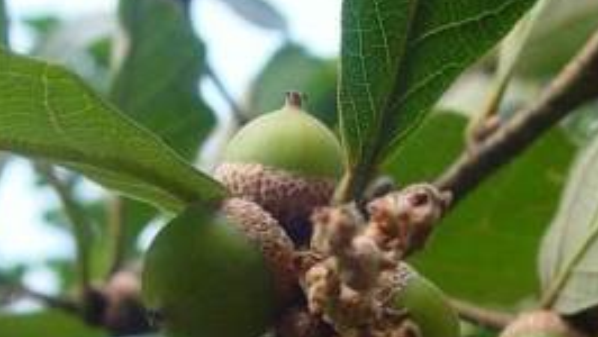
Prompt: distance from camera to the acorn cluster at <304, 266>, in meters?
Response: 0.259 m

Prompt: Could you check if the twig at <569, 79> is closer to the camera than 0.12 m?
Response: no

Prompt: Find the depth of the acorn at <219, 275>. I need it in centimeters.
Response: 25.5 cm

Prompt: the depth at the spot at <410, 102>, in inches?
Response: 10.4 in

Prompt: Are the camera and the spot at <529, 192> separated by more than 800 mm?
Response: no

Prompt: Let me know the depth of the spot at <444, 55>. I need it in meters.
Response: 0.264 m

